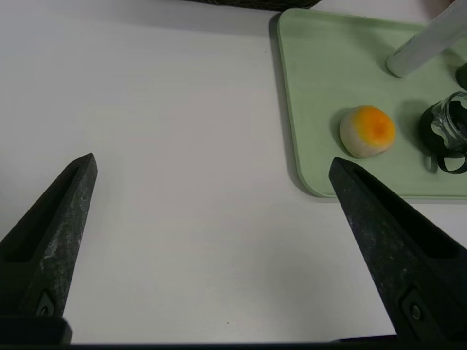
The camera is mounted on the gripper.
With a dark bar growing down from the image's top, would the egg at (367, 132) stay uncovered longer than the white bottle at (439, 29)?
Yes
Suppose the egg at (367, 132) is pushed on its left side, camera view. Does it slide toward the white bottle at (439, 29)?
Yes
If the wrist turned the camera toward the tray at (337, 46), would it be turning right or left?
Right
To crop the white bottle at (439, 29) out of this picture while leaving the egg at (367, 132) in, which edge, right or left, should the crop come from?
Right
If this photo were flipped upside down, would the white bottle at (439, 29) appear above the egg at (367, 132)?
No
